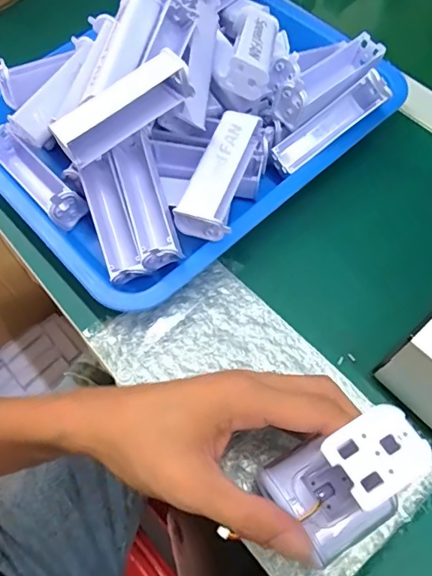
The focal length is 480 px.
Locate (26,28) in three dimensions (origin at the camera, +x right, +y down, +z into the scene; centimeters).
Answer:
(-22.6, -30.9, 55.5)

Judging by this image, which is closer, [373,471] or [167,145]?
[373,471]

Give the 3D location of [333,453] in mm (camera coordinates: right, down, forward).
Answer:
(41, 58, 172)

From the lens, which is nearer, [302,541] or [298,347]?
[302,541]

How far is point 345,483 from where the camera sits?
25.2 cm

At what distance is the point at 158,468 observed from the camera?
9.65 inches

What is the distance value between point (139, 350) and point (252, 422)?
0.393 ft

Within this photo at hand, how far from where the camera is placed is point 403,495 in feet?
1.01

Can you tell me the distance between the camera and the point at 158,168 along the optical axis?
0.38 meters

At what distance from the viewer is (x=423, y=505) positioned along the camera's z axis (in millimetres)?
306

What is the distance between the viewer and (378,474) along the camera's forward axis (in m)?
0.17

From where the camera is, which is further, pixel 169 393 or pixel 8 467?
pixel 8 467

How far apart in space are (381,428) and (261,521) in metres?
0.10

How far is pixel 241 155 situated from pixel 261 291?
106 millimetres

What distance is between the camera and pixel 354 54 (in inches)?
16.00

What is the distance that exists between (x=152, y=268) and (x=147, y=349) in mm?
59

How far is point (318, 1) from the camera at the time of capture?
2.003ft

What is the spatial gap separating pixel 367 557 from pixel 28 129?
0.39 metres

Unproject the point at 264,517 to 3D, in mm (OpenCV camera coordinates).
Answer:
(23, 112, 239)

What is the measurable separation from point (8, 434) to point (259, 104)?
30.8 cm

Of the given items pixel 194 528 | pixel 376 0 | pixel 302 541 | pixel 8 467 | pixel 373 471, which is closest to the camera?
pixel 373 471

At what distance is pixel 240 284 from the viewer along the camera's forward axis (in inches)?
14.44

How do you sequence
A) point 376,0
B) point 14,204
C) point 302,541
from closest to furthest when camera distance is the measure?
point 302,541 → point 14,204 → point 376,0
